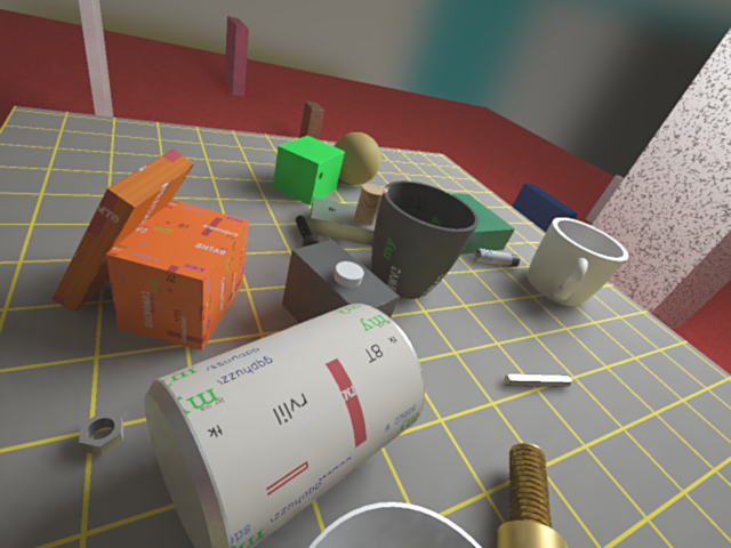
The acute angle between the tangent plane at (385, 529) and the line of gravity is 44 deg.
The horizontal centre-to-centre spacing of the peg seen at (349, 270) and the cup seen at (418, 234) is 105 mm.
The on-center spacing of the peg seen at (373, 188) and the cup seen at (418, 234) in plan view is 75 mm.
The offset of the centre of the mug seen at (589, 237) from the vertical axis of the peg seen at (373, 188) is 225 mm.
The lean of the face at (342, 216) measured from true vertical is 90 deg.
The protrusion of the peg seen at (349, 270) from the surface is 7 mm.
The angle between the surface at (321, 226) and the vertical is 1 deg.
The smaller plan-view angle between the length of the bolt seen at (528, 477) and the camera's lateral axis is 72 deg.
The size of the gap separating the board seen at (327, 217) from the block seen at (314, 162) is 13 mm.
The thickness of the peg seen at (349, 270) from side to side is 18 mm.
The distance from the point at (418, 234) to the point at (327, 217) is 121 mm.
